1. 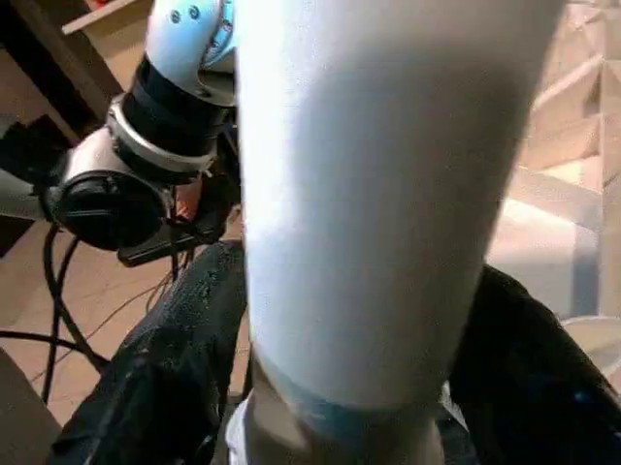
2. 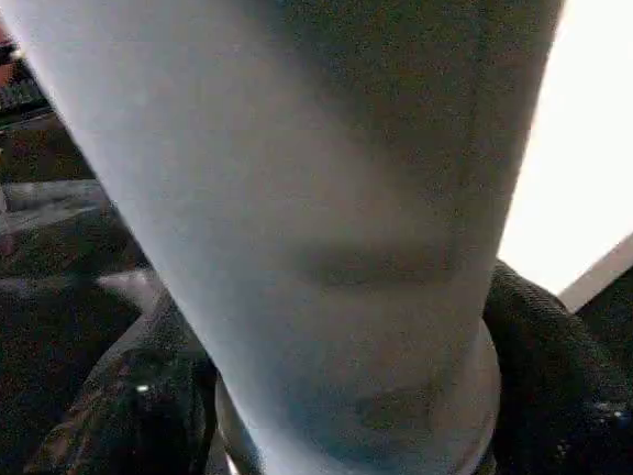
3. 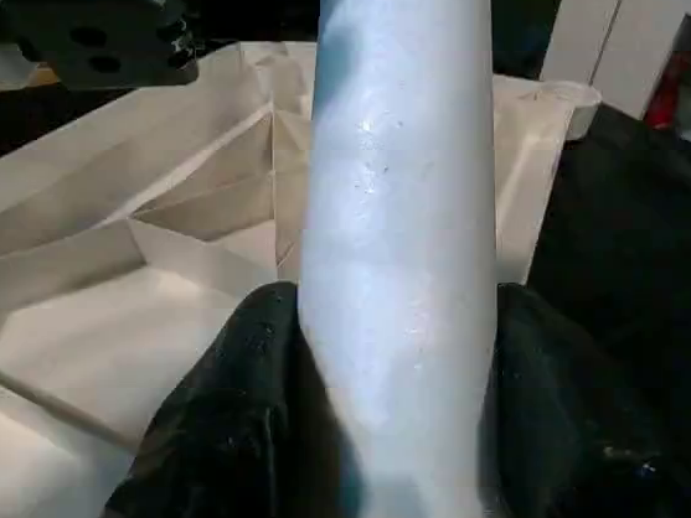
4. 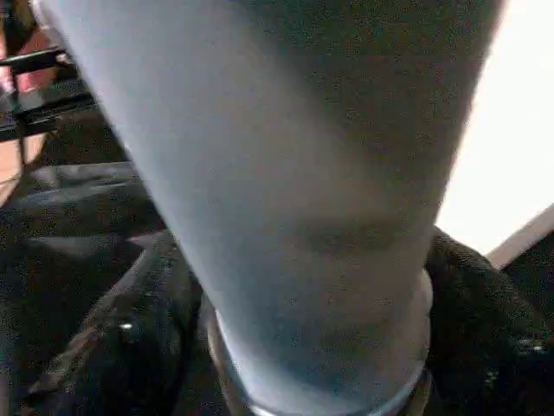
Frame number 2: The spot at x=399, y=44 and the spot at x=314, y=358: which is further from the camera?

spot at x=314, y=358

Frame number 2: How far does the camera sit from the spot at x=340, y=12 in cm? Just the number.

3

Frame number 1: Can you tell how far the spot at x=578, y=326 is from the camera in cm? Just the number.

20

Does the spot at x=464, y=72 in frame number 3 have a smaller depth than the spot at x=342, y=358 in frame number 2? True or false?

False.

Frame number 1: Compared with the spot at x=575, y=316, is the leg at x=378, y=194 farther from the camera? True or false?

False.

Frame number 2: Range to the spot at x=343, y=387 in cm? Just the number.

6

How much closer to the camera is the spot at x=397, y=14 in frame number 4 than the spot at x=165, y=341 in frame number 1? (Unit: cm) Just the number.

3

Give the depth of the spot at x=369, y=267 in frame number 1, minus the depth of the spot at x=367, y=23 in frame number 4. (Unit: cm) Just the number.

2

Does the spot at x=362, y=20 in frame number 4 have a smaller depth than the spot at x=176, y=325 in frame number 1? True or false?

True.

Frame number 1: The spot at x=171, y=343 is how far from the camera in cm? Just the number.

6

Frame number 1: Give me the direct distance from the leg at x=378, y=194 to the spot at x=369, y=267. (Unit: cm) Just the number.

1

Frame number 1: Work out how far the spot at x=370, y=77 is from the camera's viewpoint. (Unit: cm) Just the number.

4

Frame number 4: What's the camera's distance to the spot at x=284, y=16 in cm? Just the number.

3

